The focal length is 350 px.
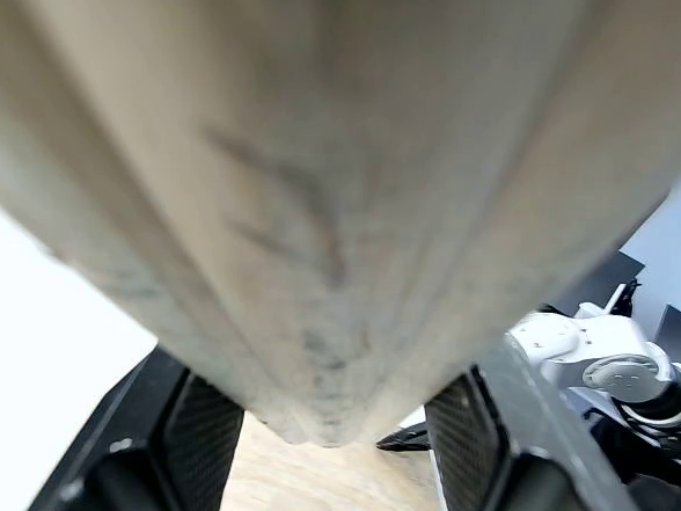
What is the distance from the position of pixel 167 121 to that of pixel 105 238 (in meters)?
0.017

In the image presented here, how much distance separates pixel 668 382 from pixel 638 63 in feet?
1.288

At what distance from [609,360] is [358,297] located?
33.9 cm

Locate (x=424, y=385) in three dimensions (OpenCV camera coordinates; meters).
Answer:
(0.017, 0.026, 0.067)

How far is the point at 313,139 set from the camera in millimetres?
33

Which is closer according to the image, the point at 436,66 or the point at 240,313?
the point at 436,66

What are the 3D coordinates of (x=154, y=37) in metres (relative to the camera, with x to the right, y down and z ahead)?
(-0.015, -0.017, 0.029)

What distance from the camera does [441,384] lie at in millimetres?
67

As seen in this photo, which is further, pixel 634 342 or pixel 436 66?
pixel 634 342

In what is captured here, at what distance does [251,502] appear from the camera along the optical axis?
0.230 m

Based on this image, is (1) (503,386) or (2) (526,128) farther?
(1) (503,386)

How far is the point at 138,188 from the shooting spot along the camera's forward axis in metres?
0.036

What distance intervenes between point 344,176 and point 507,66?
1.7 centimetres

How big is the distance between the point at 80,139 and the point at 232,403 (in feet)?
0.191

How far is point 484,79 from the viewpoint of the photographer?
31 millimetres

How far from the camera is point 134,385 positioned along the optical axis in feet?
0.193

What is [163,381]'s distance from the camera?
0.059 m

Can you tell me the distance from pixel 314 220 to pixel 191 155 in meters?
0.013

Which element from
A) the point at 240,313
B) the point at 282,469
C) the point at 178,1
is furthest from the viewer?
the point at 282,469

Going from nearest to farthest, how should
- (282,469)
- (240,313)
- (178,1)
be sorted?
(178,1) < (240,313) < (282,469)

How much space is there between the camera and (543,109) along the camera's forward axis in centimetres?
3.3

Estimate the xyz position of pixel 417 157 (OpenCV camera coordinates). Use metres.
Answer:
(0.008, -0.010, 0.035)

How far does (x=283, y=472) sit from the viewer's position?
0.851ft
